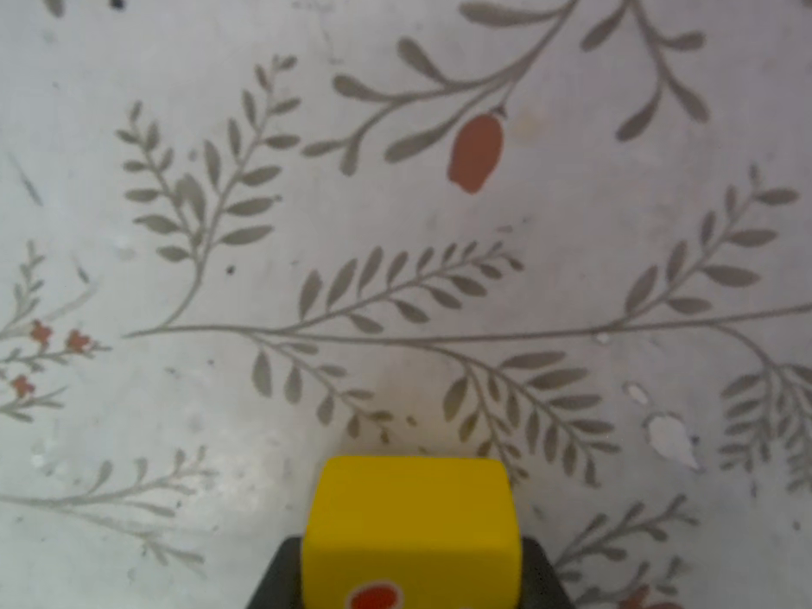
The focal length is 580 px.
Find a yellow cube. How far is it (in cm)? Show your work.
Pixel: (414, 538)
Edges: (302, 585), (518, 595)
Apparent size = √((518 − 302)² + (595 − 585)²) = 216 px
Physical size ≈ 2.9 cm
Distance from the camera = focal length × physical size / apparent size = 580 × 2.9 / 216 = 7.8 cm
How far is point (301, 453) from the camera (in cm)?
9.9
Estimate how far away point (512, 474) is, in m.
0.097
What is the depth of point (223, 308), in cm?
9.5
